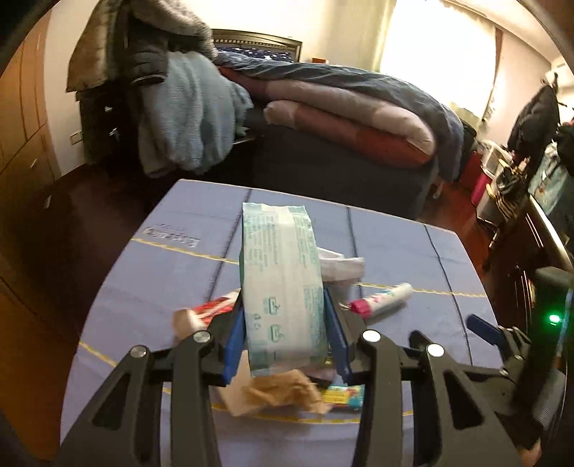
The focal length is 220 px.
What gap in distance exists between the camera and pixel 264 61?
65.9cm

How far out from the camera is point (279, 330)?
0.095 meters

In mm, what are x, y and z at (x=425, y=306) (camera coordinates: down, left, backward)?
(90, -181, -240)

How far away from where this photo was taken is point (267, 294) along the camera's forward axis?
0.101m

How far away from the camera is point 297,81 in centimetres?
58.6

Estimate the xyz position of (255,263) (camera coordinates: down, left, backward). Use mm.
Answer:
(12, 16, -108)

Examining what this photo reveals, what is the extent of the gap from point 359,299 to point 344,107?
0.528 meters

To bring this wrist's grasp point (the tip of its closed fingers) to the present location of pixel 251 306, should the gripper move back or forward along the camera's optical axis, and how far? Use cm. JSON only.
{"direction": "back", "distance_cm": 3.3}

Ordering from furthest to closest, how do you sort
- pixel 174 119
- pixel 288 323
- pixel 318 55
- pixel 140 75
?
pixel 318 55, pixel 174 119, pixel 140 75, pixel 288 323

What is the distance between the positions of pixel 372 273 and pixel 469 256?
4.829ft

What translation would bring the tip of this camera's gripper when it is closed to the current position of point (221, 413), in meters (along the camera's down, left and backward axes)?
(0.112, 0.055, -0.005)

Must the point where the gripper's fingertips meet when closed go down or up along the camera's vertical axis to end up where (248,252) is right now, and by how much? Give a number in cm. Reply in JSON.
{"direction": "up", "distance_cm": 2.8}

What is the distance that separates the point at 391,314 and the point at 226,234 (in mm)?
229

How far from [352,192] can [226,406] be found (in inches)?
23.56

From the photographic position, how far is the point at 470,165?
1853 mm

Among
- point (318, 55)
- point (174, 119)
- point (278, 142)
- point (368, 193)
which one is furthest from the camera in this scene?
point (318, 55)

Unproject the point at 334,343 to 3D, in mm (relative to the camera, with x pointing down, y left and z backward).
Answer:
(43, -19, -82)

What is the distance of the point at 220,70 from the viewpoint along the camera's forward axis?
77.9cm

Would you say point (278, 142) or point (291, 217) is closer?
point (291, 217)

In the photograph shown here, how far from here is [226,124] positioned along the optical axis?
56.6 cm

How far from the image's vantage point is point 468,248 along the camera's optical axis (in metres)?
1.217

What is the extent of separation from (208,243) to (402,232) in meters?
0.306

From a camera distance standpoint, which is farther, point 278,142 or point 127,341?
point 278,142

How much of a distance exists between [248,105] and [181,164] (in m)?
0.326

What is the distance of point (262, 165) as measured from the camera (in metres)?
0.797

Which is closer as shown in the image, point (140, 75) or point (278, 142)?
point (140, 75)

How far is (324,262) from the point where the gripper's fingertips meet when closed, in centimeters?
8.6
